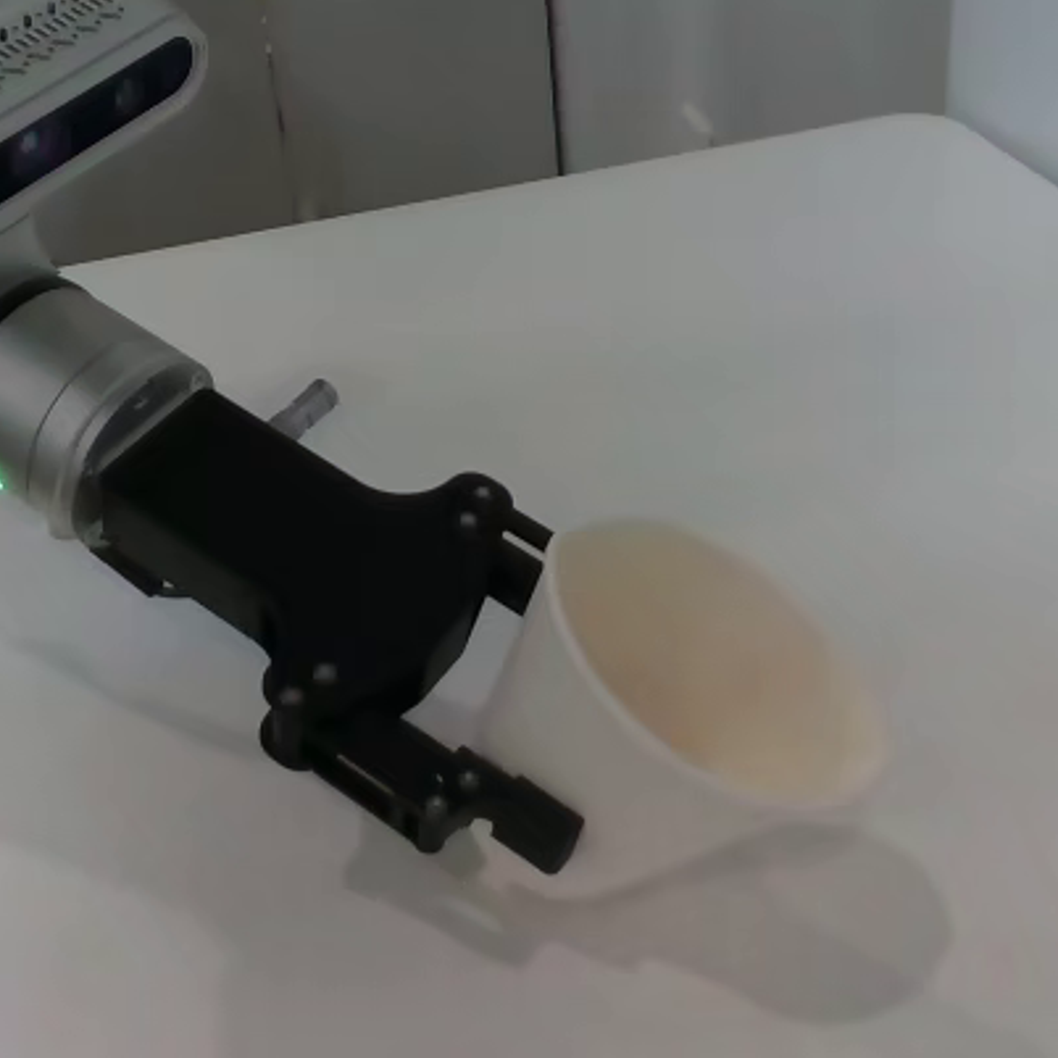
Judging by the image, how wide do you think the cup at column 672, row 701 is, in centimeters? around 8.9 centimeters
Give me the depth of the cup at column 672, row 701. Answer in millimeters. around 412 millimeters
